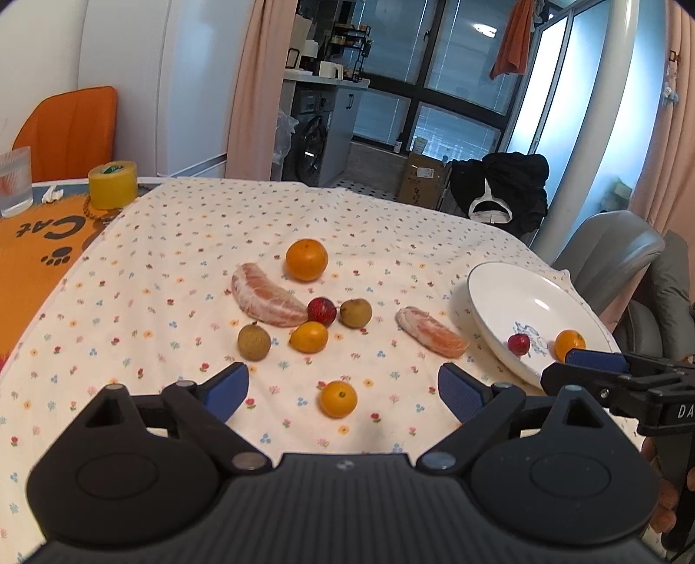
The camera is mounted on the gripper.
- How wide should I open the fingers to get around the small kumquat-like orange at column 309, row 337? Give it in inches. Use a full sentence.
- To grasp the small kumquat-like orange at column 309, row 337, the gripper must open about 1.1 in.
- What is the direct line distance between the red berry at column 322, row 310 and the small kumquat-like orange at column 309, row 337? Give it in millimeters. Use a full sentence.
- The red berry at column 322, row 310 and the small kumquat-like orange at column 309, row 337 are 32 mm apart.
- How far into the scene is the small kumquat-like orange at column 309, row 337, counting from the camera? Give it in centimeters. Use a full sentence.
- Measured from the camera, the small kumquat-like orange at column 309, row 337 is 24.6 cm away.
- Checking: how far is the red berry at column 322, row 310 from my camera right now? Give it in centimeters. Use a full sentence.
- Looking through the camera, the red berry at column 322, row 310 is about 27.0 cm away.
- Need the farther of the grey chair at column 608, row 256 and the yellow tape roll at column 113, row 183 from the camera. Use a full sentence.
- Comparing how far the grey chair at column 608, row 256 and the yellow tape roll at column 113, row 183 are from the camera, the farther is the grey chair.
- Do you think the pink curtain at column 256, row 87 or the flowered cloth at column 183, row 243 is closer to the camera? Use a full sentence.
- Between the pink curtain at column 256, row 87 and the flowered cloth at column 183, row 243, the one closer to the camera is the flowered cloth.
